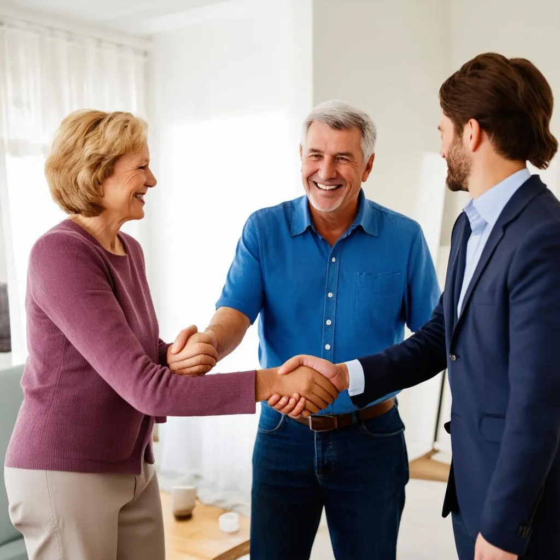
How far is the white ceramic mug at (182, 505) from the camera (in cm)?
365.2
